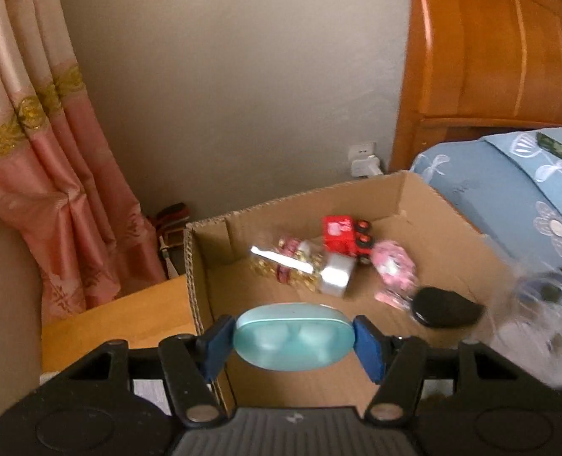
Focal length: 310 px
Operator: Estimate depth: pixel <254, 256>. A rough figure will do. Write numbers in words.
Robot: two hundred ninety-eight millimetres
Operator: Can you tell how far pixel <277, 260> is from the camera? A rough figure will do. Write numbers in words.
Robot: two hundred seventy-eight millimetres
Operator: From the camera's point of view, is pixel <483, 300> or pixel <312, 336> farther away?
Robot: pixel <483, 300>
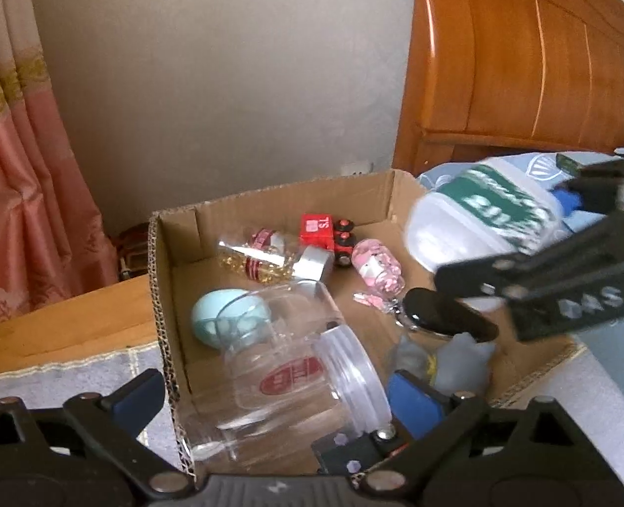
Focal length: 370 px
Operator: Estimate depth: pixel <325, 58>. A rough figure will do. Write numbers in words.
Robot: seven hundred twenty-eight millimetres
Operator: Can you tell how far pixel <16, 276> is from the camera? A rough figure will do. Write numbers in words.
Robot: four hundred six millimetres
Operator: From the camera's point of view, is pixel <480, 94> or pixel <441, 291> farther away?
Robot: pixel <480, 94>
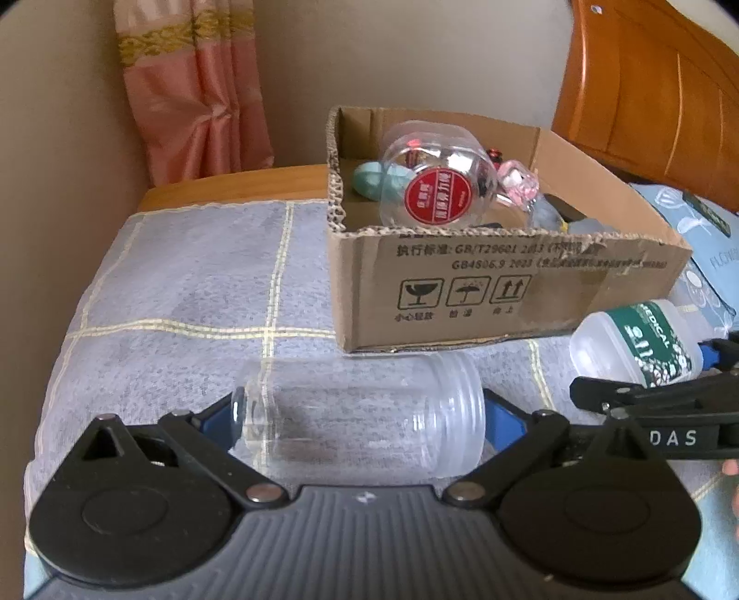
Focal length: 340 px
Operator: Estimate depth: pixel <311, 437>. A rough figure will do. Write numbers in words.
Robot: one hundred twenty-eight millimetres
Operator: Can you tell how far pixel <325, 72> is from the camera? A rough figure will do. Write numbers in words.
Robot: six hundred fifty-seven millimetres
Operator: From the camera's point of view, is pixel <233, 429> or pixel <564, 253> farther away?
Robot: pixel <564, 253>
